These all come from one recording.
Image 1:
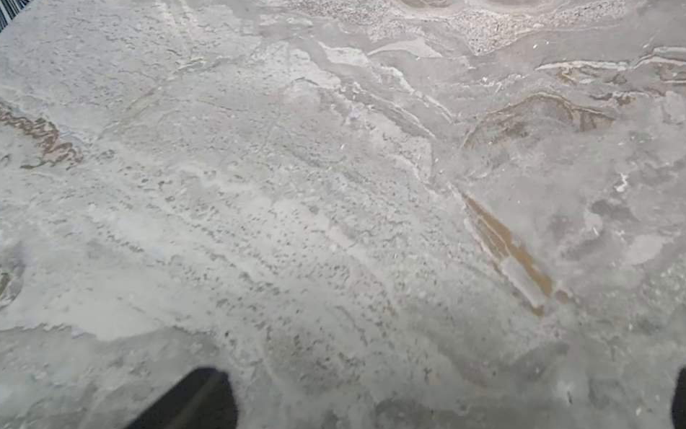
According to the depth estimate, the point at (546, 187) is 7 inches from the camera.
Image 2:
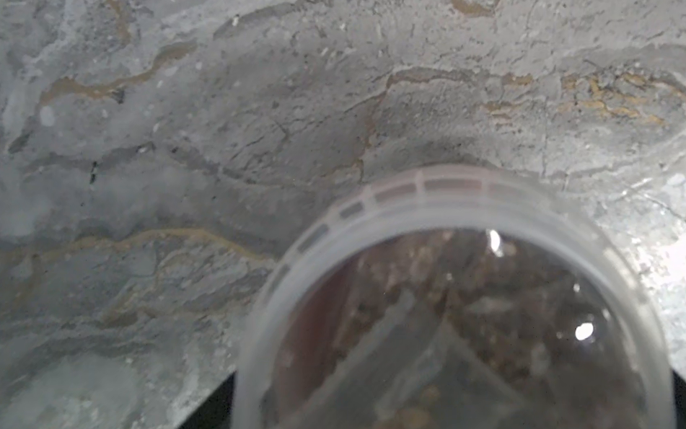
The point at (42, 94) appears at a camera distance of 6 inches.
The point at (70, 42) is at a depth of 6 inches.
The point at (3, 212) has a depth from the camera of 7 inches.
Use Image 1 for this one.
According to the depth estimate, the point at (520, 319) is 6 inches from the camera.
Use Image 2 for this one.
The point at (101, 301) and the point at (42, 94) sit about 2 inches from each other.
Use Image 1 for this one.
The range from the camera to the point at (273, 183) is 8 inches.
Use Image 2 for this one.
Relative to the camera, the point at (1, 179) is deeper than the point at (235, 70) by 1 inch.
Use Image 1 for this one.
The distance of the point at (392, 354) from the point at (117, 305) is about 4 inches.
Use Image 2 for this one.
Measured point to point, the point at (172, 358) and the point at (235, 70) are 3 inches apart.
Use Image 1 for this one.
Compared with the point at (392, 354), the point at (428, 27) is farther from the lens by 3 inches.
